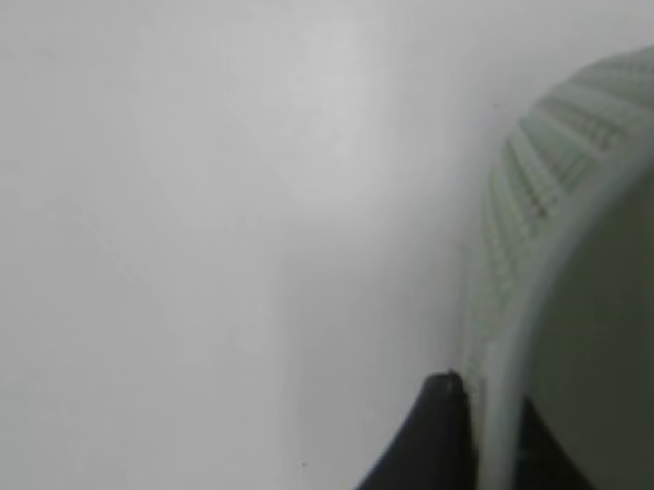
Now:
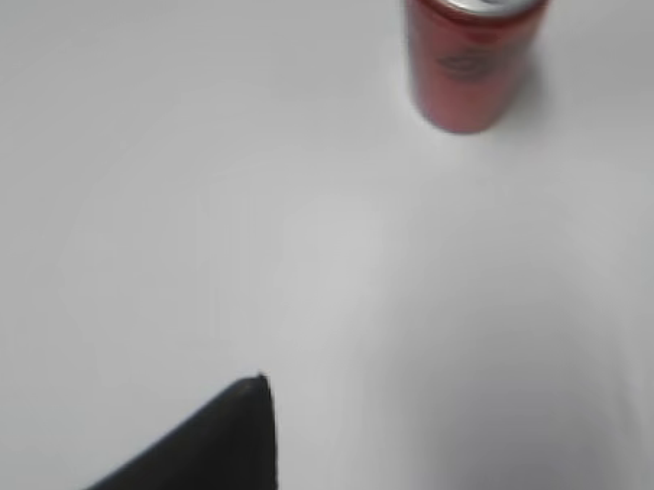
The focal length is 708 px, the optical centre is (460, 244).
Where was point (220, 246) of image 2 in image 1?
out of view
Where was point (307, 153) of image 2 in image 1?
out of view
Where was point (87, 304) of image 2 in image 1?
out of view
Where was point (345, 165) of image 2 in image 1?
out of view
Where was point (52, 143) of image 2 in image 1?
out of view
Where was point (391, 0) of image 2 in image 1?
out of view
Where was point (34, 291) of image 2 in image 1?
out of view
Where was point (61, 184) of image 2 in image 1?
out of view
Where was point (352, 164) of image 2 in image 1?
out of view
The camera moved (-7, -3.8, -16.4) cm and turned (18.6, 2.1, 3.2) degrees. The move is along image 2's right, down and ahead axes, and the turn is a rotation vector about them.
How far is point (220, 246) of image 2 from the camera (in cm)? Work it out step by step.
In image 1: out of view, so can't triangulate
Depth ≈ 37.8 cm
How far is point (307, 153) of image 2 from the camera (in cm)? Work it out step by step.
In image 1: out of view, so can't triangulate
Depth ≈ 38.3 cm
